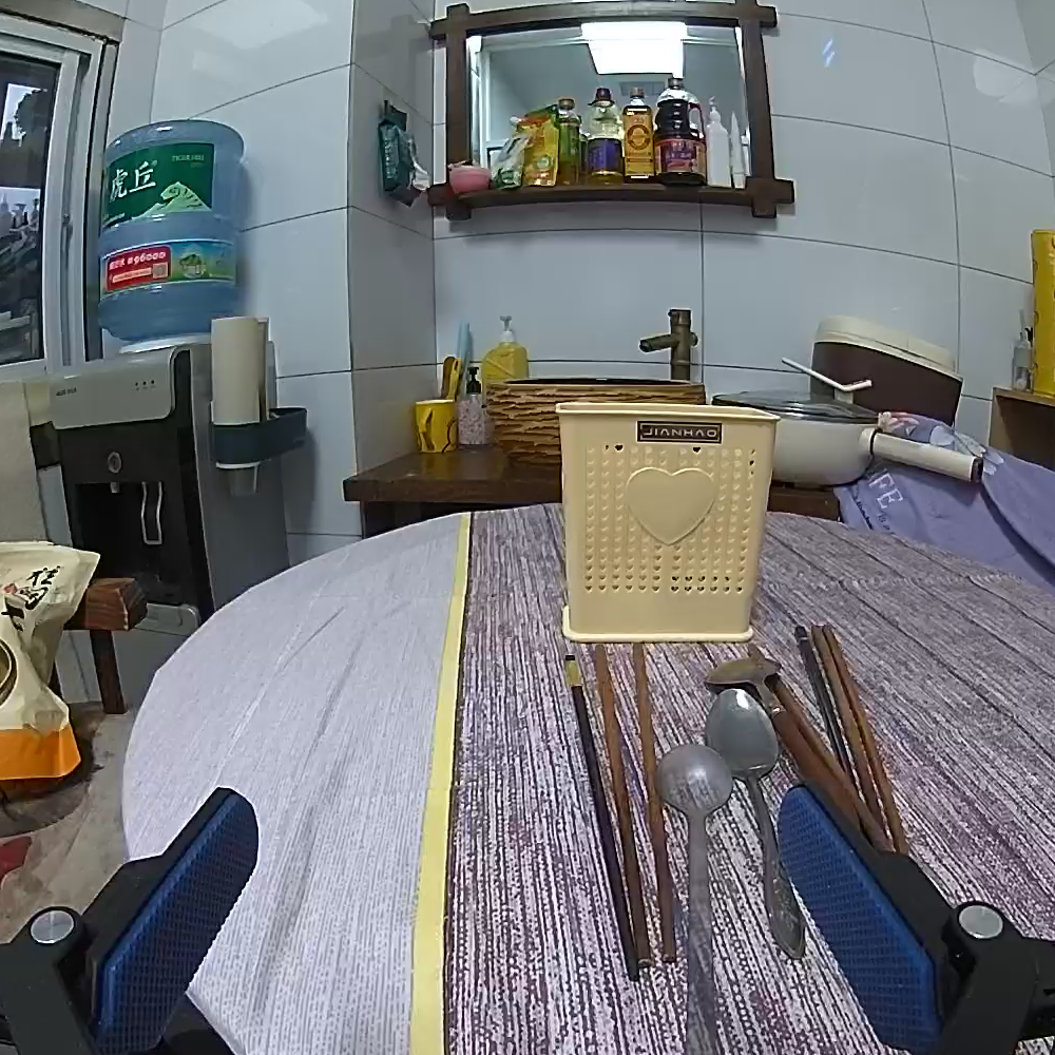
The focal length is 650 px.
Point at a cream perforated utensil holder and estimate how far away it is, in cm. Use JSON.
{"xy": [664, 485], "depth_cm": 39.3}
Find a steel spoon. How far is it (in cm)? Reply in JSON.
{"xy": [698, 786], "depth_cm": 26.9}
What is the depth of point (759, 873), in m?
0.229
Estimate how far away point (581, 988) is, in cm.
18.5
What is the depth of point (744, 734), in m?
0.295
